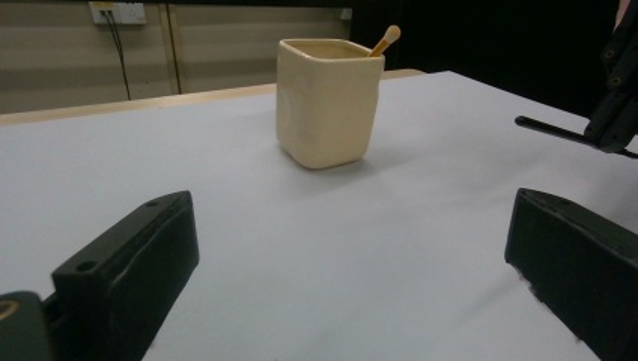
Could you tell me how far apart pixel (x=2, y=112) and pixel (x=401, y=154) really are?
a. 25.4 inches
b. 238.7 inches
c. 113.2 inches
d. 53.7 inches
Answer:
d
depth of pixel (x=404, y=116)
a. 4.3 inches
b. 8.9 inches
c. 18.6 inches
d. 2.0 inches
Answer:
c
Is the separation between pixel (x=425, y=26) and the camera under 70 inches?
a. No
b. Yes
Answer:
b
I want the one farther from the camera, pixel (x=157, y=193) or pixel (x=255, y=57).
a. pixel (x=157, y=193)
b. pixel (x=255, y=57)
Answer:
b
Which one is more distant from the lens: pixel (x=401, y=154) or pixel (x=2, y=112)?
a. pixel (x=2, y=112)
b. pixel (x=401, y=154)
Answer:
a
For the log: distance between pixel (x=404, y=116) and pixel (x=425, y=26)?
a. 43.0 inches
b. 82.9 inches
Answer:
a
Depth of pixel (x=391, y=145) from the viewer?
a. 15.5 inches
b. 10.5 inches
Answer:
a
